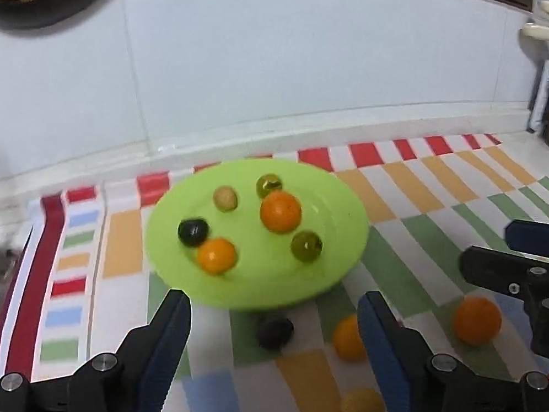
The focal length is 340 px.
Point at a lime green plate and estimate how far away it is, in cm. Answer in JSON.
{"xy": [267, 278], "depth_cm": 28.7}
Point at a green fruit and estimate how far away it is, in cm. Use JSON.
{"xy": [306, 245], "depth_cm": 28.9}
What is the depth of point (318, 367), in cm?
22.5
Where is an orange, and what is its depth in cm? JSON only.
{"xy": [478, 317], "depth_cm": 21.3}
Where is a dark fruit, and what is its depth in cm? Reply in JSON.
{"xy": [193, 233], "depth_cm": 30.8}
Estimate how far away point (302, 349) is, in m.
0.24
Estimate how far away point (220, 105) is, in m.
0.39
